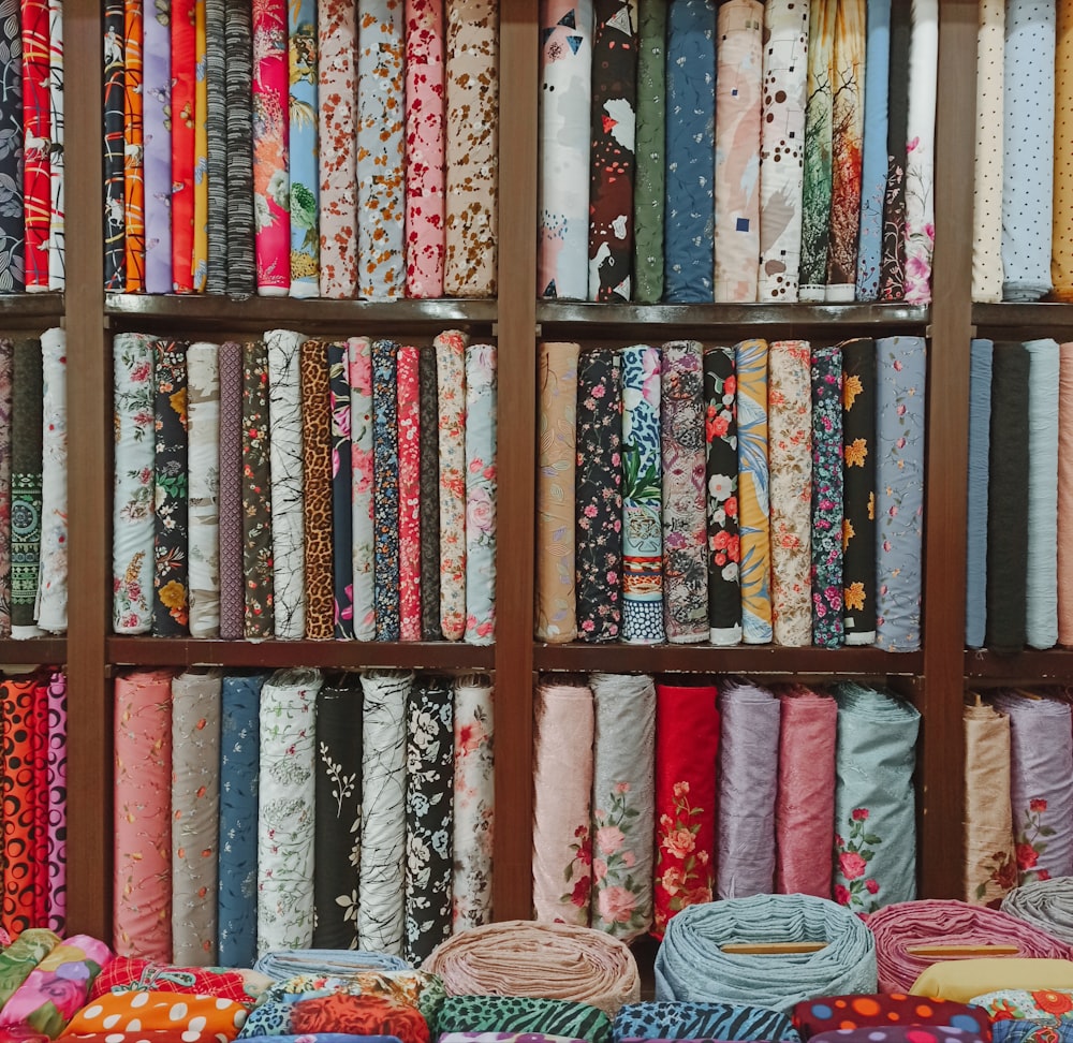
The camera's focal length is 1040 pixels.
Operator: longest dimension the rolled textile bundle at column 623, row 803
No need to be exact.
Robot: 0.6 m.
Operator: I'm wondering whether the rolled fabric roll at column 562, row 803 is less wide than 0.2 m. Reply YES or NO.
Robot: YES.
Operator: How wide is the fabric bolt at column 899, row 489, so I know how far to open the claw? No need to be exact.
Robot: 0.1 m.
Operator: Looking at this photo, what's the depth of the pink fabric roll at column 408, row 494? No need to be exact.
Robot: 2.4 m.
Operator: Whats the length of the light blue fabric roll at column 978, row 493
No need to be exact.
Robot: 0.7 m.
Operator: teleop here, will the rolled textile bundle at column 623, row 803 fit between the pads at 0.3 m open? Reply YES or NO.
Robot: YES.
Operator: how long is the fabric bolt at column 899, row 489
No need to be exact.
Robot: 0.7 m.
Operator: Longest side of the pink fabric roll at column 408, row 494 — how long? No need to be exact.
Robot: 0.7 m.
